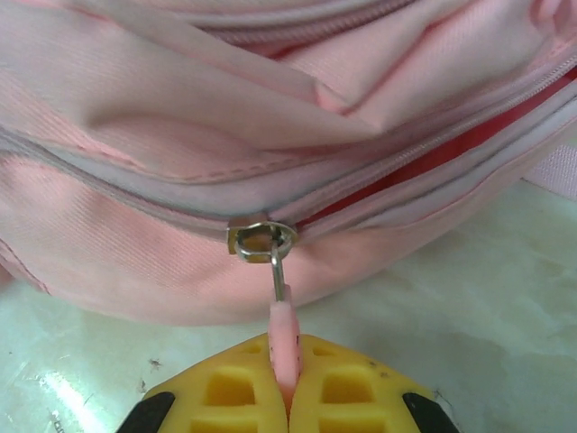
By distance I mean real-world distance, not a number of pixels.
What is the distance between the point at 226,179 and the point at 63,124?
0.114 feet

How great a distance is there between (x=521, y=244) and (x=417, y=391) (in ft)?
0.332

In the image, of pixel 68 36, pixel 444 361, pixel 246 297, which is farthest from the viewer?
pixel 444 361

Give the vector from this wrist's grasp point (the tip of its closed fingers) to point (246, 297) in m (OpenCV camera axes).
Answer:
(-0.013, -0.013, 0.008)

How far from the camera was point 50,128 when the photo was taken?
7.2 cm

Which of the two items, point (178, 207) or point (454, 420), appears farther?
point (454, 420)

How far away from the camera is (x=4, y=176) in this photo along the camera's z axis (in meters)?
0.087

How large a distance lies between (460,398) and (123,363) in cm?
11.9

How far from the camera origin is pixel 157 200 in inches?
3.25

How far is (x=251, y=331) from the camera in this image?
131mm

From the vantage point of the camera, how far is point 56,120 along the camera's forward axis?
0.071m

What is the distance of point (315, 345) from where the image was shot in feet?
0.274

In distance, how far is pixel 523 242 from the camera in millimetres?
137

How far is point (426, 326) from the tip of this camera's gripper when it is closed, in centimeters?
6.0

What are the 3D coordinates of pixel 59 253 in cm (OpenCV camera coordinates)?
(-6.3, 0.9, 9.6)

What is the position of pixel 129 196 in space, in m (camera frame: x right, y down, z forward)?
(-0.037, -0.006, 0.082)

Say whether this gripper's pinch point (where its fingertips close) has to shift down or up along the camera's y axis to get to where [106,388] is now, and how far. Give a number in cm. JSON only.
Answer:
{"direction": "down", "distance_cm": 2.5}

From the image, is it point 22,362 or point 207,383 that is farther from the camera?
point 22,362

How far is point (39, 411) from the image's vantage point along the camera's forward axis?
125 mm

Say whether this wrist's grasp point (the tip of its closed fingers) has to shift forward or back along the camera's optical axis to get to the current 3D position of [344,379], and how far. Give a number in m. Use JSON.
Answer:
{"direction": "back", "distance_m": 0.022}

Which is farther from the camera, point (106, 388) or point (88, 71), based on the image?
point (106, 388)

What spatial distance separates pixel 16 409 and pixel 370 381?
13.2 centimetres

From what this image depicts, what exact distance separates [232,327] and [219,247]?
5.2 cm

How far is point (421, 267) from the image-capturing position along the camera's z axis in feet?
0.445

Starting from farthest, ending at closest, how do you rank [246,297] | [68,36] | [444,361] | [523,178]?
[523,178] → [444,361] → [246,297] → [68,36]

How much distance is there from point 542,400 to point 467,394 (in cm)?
2.4

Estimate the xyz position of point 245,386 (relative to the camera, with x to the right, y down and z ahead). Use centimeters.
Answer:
(-0.9, 3.3, 7.1)
